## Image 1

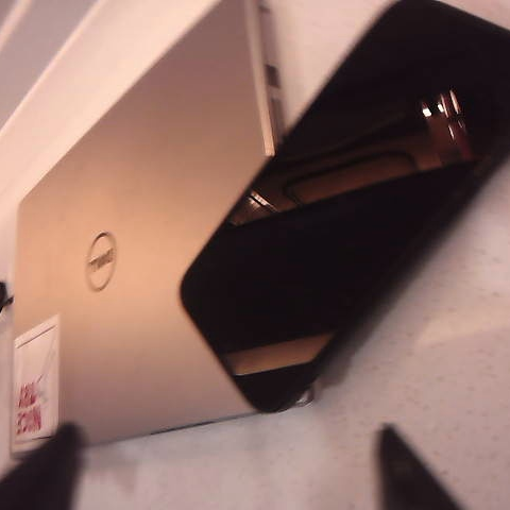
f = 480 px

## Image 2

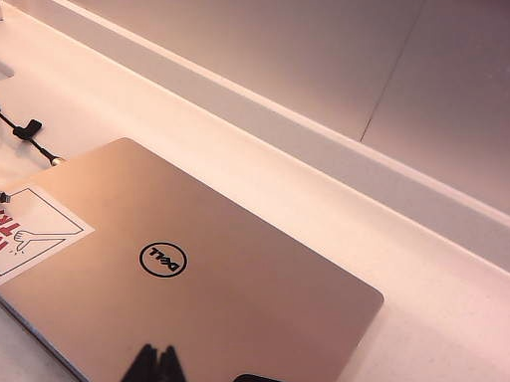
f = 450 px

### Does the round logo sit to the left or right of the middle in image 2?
Left.

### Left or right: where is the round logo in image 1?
Left.

